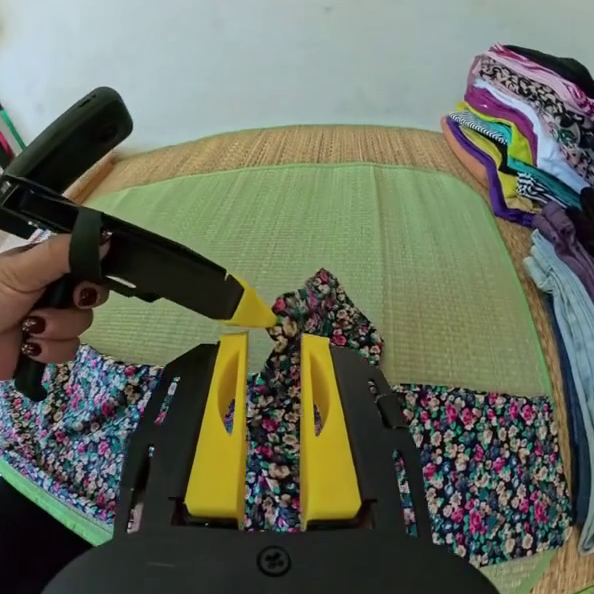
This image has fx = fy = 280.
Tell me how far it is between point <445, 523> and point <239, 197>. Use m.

0.514

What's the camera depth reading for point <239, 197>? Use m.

0.477

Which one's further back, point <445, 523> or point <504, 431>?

point <504, 431>

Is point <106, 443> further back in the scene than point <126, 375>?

no

